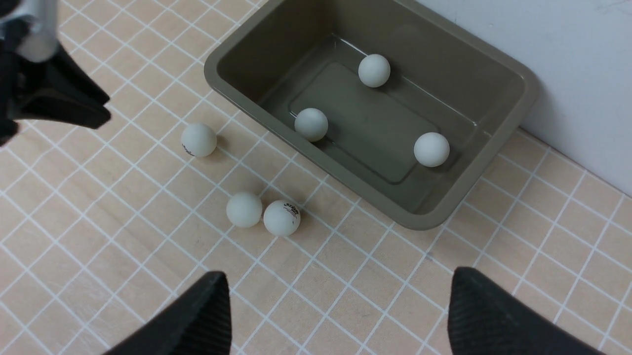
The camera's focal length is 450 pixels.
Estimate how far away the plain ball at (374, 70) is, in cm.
54.5
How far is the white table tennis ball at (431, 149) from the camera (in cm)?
51.4
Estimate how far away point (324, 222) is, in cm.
51.0
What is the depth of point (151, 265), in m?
0.49
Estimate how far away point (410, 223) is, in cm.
41.6
